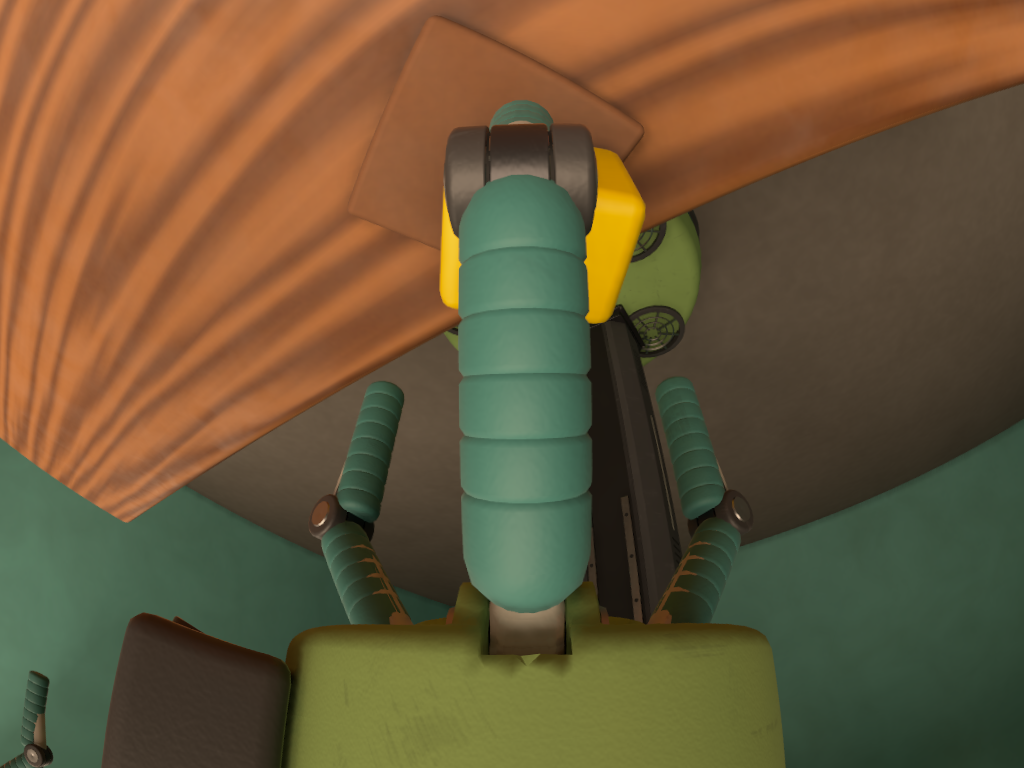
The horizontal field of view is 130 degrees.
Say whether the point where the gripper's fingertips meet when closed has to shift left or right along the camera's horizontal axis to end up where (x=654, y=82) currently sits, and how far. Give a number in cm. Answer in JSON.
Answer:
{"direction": "right", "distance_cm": 4.8}

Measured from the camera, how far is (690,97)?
0.14 m

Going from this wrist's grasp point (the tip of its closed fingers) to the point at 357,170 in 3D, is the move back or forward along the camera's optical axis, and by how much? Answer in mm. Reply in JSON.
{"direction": "forward", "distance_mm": 33}

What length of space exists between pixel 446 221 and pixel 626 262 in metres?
0.06

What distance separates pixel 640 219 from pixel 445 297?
0.07 metres

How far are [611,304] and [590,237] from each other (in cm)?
2.8

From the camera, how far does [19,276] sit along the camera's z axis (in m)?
0.18

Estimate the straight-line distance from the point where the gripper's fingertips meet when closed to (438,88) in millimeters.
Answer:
91

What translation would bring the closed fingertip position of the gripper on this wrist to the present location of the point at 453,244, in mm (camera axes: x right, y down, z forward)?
(-22, -23, -3)

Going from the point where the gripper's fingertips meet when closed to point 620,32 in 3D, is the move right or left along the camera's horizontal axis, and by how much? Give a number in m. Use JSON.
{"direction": "right", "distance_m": 0.033}

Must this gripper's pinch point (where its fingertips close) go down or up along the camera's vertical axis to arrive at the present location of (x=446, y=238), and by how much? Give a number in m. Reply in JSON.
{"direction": "up", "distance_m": 0.025}

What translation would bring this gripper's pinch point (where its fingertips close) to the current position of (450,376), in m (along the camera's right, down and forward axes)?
(-0.186, -0.004, 1.197)

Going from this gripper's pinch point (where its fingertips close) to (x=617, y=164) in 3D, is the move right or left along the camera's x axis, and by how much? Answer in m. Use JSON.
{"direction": "right", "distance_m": 0.030}

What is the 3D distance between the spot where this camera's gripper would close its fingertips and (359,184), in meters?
0.10

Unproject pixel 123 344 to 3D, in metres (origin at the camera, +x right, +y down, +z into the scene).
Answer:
(-0.273, -0.028, 0.235)

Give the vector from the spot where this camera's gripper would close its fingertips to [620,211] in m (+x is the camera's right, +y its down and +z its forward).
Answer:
(0.026, -0.031, -0.012)

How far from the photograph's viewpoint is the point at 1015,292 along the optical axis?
0.93 meters

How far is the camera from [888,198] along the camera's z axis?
80.2 centimetres

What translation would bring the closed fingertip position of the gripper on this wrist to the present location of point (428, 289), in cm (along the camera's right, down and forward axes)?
(-4.5, -2.7, 8.0)

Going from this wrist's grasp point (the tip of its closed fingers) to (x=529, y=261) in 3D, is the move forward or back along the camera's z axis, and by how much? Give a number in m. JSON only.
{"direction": "back", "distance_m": 0.091}
